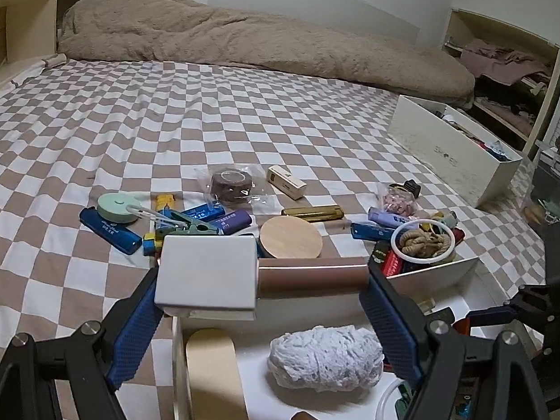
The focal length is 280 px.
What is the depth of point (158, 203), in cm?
29.9
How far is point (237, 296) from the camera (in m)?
0.095
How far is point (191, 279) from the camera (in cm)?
9.9
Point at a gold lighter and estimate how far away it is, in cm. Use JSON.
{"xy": [328, 212], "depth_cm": 33.4}
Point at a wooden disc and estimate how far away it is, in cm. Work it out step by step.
Location: (285, 236)
Edge pixels: (259, 236), (321, 237)
Span in pixels = sqrt((321 - 259)**2 + (237 - 236)**2) = 62 px
Physical span ~ 6.7 cm
Distance from the camera = focal length * physical span / span in pixels = 280 * 6.7 / 62 = 30.3 cm
